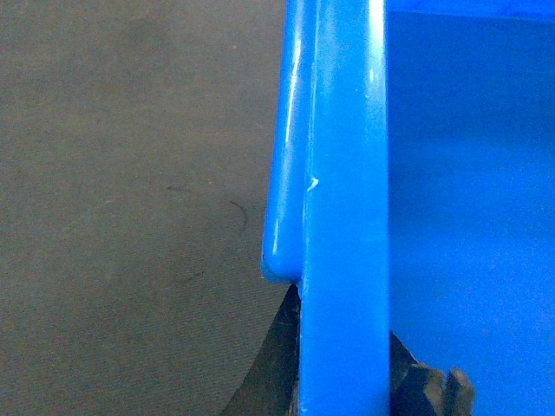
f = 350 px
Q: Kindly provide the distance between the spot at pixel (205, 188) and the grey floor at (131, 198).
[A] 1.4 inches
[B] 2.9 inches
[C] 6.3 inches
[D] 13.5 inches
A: B
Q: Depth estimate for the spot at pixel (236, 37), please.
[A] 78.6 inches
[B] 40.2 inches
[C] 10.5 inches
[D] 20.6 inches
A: D
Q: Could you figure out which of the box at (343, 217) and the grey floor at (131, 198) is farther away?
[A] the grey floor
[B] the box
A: A
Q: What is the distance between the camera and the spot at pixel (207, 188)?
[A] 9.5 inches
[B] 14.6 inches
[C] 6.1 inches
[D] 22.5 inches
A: B
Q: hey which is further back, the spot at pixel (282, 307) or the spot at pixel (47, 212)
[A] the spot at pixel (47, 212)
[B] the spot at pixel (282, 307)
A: A
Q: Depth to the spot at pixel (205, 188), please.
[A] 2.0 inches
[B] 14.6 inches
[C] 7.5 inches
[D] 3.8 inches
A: B
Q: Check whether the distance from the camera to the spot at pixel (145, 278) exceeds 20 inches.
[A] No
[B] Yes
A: A
